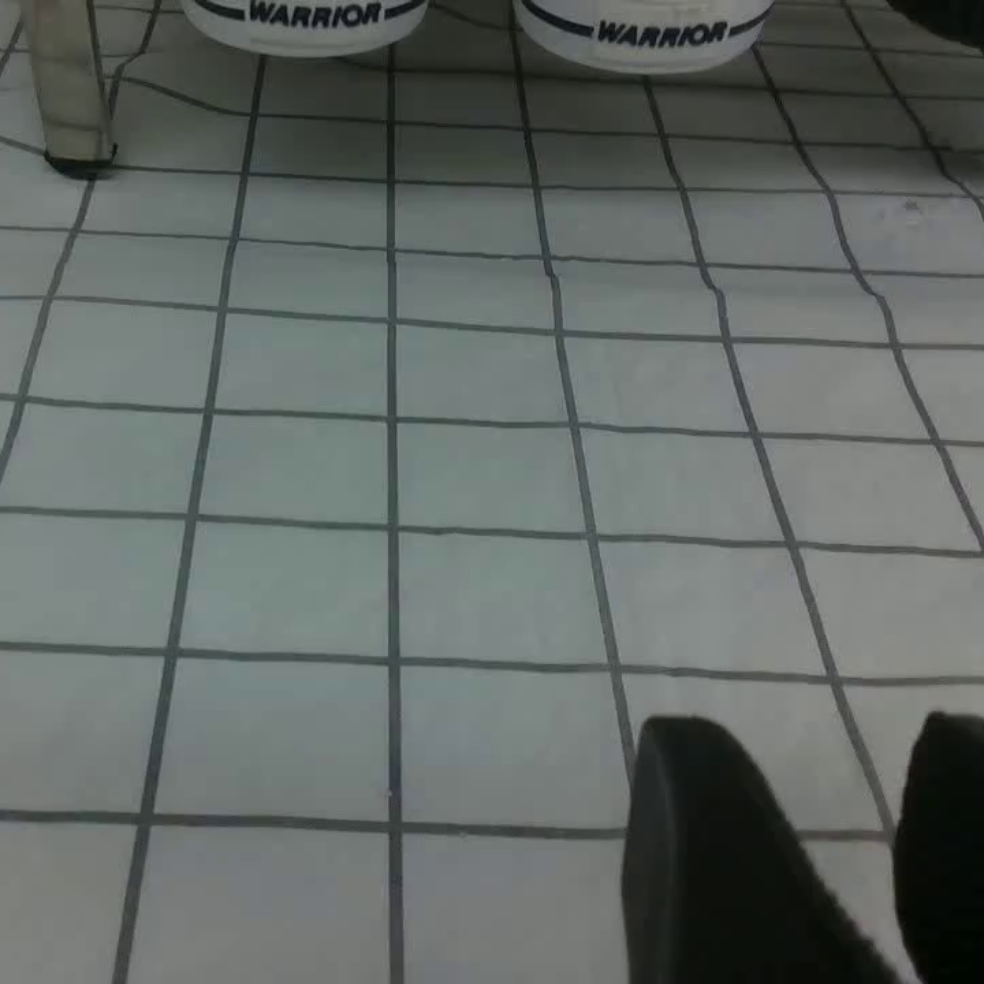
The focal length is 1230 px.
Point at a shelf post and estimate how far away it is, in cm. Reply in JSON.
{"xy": [73, 99], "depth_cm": 37.9}
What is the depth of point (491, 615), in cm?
27.7
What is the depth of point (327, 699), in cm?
25.9
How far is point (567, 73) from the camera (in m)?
0.47
